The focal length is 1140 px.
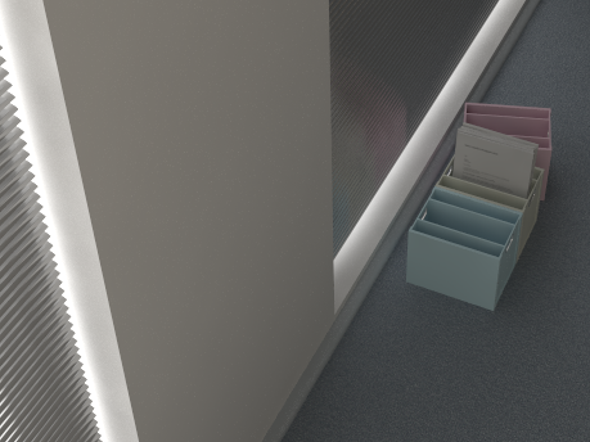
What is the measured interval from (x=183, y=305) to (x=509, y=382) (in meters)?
1.08

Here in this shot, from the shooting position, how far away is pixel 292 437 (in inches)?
107

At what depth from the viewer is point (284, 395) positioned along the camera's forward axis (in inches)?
107

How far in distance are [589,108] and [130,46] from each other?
225 centimetres

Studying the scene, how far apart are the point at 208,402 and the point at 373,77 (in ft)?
3.21

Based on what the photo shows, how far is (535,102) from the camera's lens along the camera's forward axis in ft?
11.7

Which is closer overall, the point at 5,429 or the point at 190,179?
the point at 5,429

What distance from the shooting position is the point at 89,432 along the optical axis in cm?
200

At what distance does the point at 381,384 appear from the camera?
2.81m

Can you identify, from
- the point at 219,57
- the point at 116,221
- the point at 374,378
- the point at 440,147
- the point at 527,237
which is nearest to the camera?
the point at 116,221

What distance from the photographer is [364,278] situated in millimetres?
3024

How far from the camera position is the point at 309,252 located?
2.58 m

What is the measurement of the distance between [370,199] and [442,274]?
0.32 meters

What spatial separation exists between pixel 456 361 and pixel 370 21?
87cm

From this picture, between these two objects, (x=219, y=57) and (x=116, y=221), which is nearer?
(x=116, y=221)

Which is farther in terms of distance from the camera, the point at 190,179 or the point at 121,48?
the point at 190,179

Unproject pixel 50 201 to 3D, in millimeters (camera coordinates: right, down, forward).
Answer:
(-355, -30, 1675)

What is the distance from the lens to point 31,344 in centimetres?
175

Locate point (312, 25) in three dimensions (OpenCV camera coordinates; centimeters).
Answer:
(4, -38, 220)

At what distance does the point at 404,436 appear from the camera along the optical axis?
2705mm

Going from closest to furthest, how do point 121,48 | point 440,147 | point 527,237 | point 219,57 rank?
point 121,48, point 219,57, point 527,237, point 440,147

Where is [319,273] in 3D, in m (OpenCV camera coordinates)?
(0.06, 0.12, 2.69)

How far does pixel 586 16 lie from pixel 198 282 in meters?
2.32
